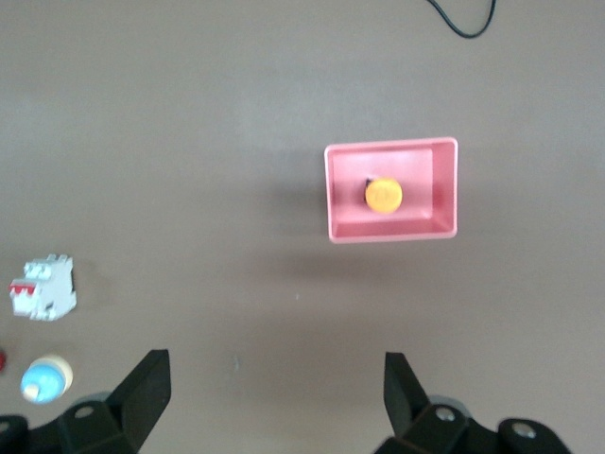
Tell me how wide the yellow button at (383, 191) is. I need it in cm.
Approx. 4.0cm
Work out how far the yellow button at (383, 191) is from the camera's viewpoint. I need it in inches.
Approx. 15.6in
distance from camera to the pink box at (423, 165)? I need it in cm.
Approx. 46.6cm
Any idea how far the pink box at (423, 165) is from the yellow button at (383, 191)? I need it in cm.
Approx. 10.3cm
